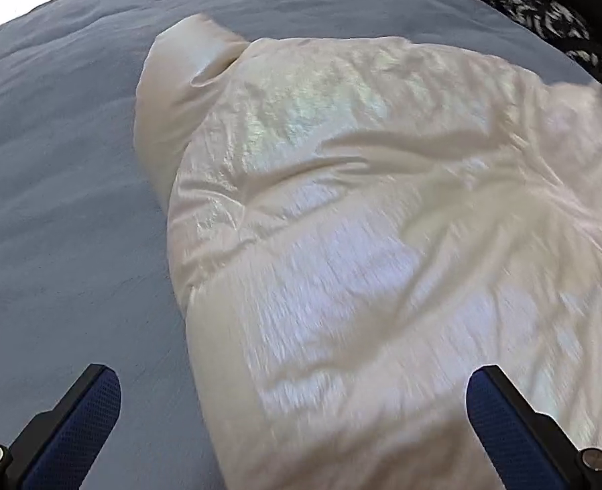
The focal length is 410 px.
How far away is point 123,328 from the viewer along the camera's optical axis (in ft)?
0.745

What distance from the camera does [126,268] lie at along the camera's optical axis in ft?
0.835

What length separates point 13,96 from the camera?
434mm

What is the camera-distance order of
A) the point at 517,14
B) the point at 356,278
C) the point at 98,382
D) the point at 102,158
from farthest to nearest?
the point at 517,14 > the point at 102,158 > the point at 356,278 > the point at 98,382

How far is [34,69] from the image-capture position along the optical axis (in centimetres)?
47.3

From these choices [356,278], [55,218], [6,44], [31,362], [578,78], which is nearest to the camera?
[356,278]

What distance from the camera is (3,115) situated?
410 millimetres

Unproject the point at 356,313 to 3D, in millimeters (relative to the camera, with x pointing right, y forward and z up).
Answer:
(22, 158, -27)

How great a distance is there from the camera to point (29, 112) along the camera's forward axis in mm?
404

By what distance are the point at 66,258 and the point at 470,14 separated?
598 millimetres

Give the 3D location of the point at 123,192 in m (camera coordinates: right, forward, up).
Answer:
(-0.140, 0.303, 0.042)

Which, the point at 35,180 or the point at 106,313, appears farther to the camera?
the point at 35,180

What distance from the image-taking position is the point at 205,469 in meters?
0.179

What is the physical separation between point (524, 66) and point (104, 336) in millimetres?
502

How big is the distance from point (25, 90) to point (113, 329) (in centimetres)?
42.6

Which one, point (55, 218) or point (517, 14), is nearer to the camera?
point (55, 218)

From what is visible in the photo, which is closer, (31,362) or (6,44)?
(31,362)

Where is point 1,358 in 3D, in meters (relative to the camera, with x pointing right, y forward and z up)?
(-0.201, 0.214, -0.075)

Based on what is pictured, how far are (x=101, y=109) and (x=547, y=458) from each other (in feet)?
1.512

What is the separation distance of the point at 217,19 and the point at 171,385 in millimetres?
492

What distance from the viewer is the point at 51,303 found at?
240 mm

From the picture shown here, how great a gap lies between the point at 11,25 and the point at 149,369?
3.155 feet

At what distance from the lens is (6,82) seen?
46.5 centimetres
